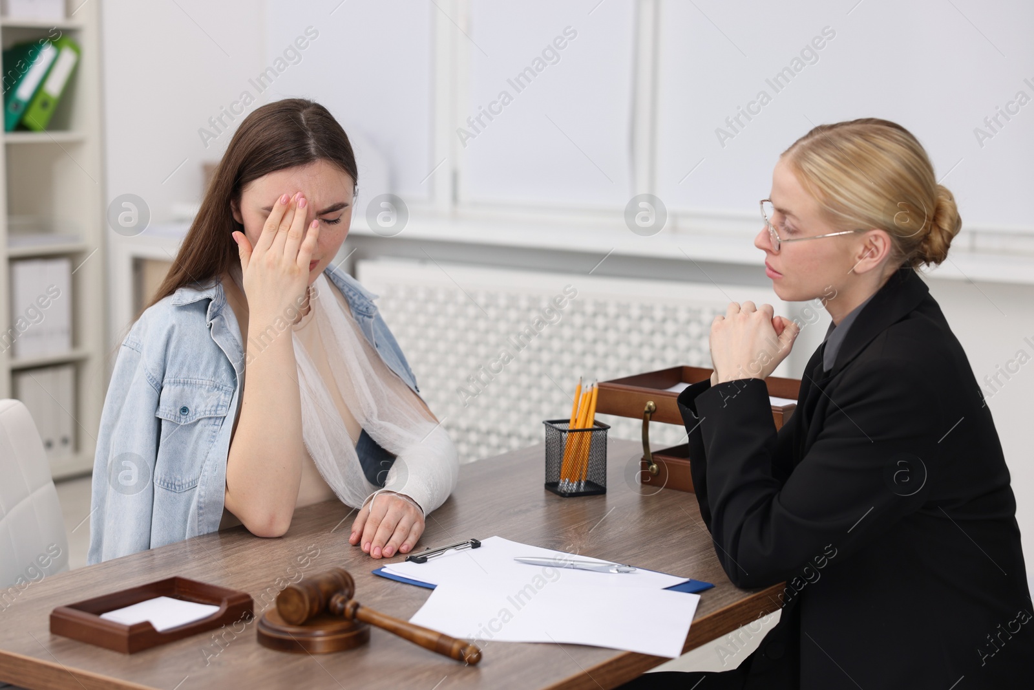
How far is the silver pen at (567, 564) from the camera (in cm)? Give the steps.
Edges: (516, 557), (635, 570)
True size across the view ≈ 13.6 cm
Size in pixels = √((635 - 516)² + (570 - 557)²) = 120 px
Focal length ≈ 2210 px
Distance = focal length × true size / size in pixels = 2210 × 13.6 / 120 = 250.5 cm
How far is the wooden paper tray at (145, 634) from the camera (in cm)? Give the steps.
Edges: (69, 638), (242, 592)
True size across the view ≈ 18.6 cm
Size in pixels = √((242 - 69)² + (638 - 592)²) = 179 px
Distance = focal length × true size / size in pixels = 2210 × 18.6 / 179 = 229.6 cm
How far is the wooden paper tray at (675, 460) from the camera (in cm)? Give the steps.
Edges: (598, 384), (794, 408)
True size across the view ≈ 26.4 cm
Size in pixels = √((794 - 598)² + (408 - 384)²) = 197 px
Distance = focal length × true size / size in pixels = 2210 × 26.4 / 197 = 296.2 cm
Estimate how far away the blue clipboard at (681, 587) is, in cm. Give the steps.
Edges: (379, 576), (710, 589)
True size across the view ≈ 36.8 cm
Size in pixels = √((710 - 379)² + (589 - 576)²) = 331 px
Distance = focal length × true size / size in pixels = 2210 × 36.8 / 331 = 245.7 cm
